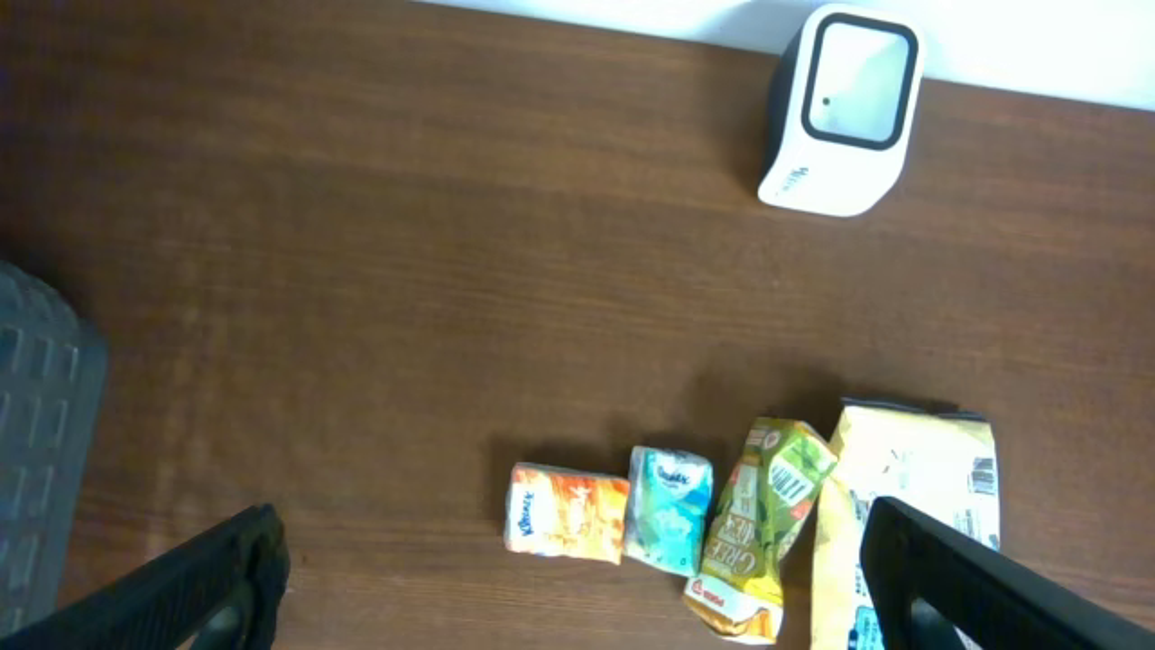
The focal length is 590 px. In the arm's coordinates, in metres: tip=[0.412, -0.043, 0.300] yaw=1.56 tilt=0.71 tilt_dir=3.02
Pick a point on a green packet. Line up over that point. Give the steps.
Green packet: at (784, 468)
Spot straight below the gripper: (533, 491)
Error right in the picture ≈ 0.153 m
Error up in the picture ≈ 0.016 m
Picture right, in the arm's axes = (cos(yaw), sin(yaw)) = (cos(1.56), sin(1.56)) = (0.011, 1.000)
Picture up, in the arm's axes = (-sin(yaw), cos(yaw)) = (-1.000, 0.011)
Move = error right * picture right + error up * picture up = 0.153 * (0.011, 1.000) + 0.016 * (-1.000, 0.011) = (-0.014, 0.153) m
New position = tip + move = (0.412, -0.043) + (-0.014, 0.153) = (0.398, 0.110) m
Length of the move = sqrt((-0.014)^2 + 0.153^2) = 0.154 m
Already lined up (within 0.02 m)? 0.154 >= 0.02, so no
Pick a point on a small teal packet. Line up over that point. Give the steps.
Small teal packet: at (672, 475)
Spot straight below the gripper: (533, 491)
Error right in the picture ≈ 0.089 m
Error up in the picture ≈ 0.011 m
Picture right, in the arm's axes = (cos(yaw), sin(yaw)) = (cos(1.56), sin(1.56)) = (0.011, 1.000)
Picture up, in the arm's axes = (-sin(yaw), cos(yaw)) = (-1.000, 0.011)
Move = error right * picture right + error up * picture up = 0.089 * (0.011, 1.000) + 0.011 * (-1.000, 0.011) = (-0.010, 0.089) m
New position = tip + move = (0.412, -0.043) + (-0.010, 0.089) = (0.402, 0.046) m
Length of the move = sqrt((-0.010)^2 + 0.089^2) = 0.090 m
Already lined up (within 0.02 m)? 0.090 >= 0.02, so no
